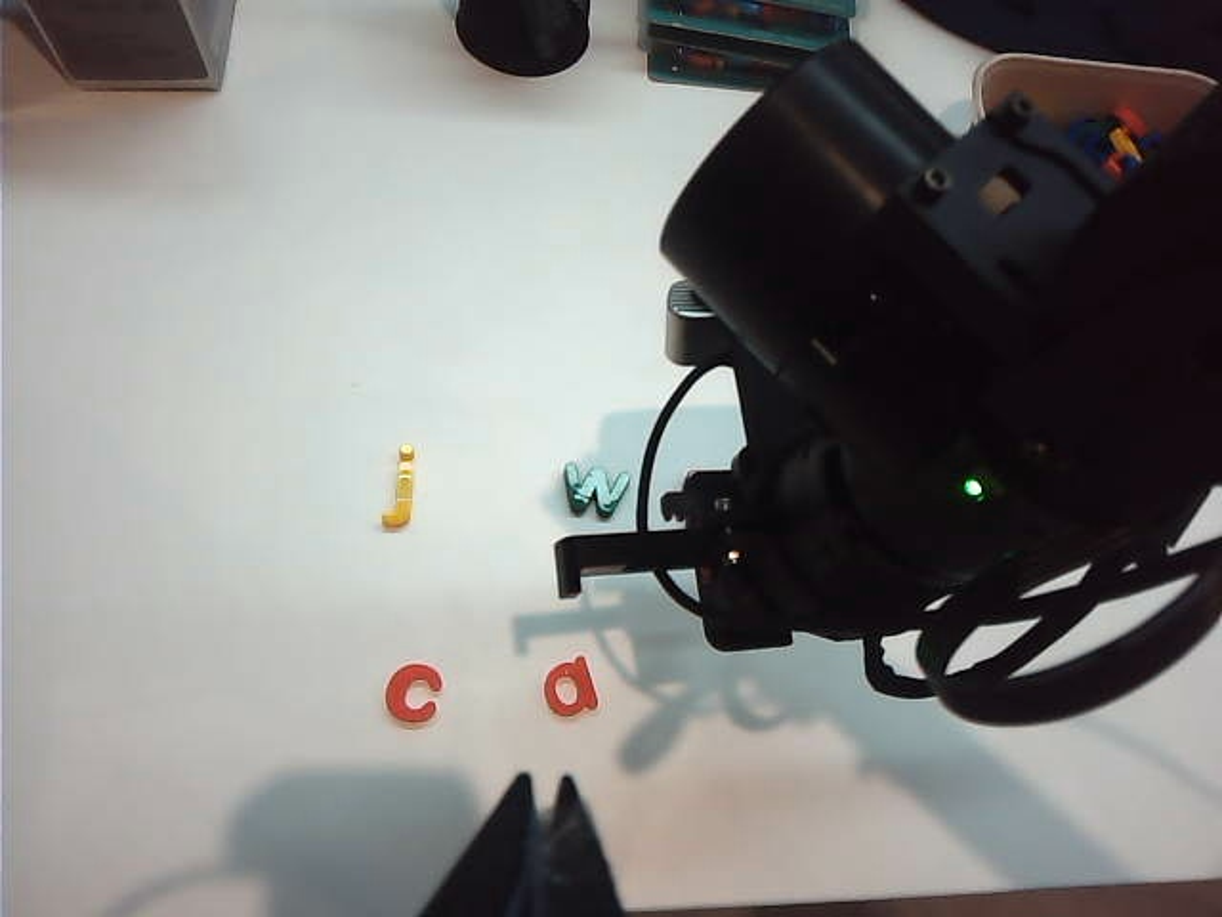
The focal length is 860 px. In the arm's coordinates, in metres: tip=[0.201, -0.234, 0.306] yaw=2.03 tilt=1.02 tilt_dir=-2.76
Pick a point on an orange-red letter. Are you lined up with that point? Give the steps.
Orange-red letter: at (575, 669)
Spot straight below the gripper: (504, 909)
Error right in the picture: about 0.023 m
Error up in the picture: about 0.094 m
Picture right, in the arm's axes = (cos(yaw), sin(yaw)) = (cos(2.03), sin(2.03)) = (-0.443, 0.896)
Picture up, in the arm's axes = (-sin(yaw), cos(yaw)) = (-0.896, -0.443)
Move = error right * picture right + error up * picture up = 0.023 * (-0.443, 0.896) + 0.094 * (-0.896, -0.443) = (-0.094, -0.021) m
New position = tip + move = (0.201, -0.234) + (-0.094, -0.021) = (0.107, -0.255) m
Length of the move = sqrt((-0.094)^2 + (-0.021)^2) = 0.096 m
Lined up (within 0.02 m)? 0.096 >= 0.02, so no
